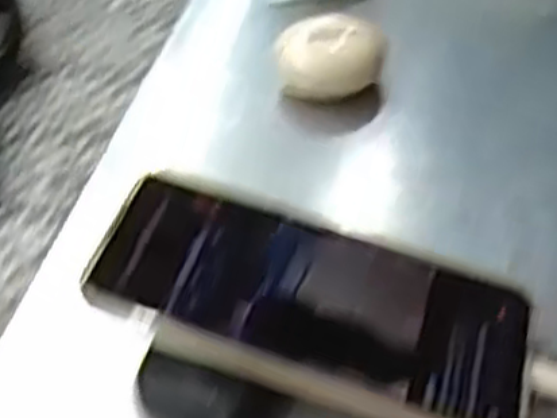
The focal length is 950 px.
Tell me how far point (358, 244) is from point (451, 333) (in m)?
0.051

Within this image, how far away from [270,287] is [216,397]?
44 millimetres

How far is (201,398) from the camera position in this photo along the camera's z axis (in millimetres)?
344

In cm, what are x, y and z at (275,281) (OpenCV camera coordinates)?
(-0.1, 2.7, 35.3)

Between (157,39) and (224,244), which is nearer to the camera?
(224,244)

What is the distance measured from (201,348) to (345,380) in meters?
0.052

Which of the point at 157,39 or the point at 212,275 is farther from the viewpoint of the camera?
the point at 157,39

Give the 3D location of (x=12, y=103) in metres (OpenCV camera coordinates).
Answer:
(-0.156, -0.062, 0.558)

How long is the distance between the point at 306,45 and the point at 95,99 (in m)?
0.142

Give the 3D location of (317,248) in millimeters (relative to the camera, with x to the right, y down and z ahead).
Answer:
(15, 15, 364)

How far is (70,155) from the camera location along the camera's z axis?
0.525 m

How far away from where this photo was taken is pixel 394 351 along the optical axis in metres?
0.343

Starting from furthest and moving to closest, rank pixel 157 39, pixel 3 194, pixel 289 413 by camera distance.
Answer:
1. pixel 157 39
2. pixel 3 194
3. pixel 289 413

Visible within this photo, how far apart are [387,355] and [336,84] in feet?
0.634

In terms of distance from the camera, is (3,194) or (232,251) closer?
(232,251)

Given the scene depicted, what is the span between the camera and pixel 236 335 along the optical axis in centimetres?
34.3

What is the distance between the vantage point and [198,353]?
33.1cm

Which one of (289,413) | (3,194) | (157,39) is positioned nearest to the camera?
(289,413)

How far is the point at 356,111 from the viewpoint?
0.506 m

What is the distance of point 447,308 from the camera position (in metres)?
0.360

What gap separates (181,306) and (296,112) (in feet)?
0.625

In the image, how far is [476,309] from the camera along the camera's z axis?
0.363m

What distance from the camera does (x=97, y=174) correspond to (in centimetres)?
49.0
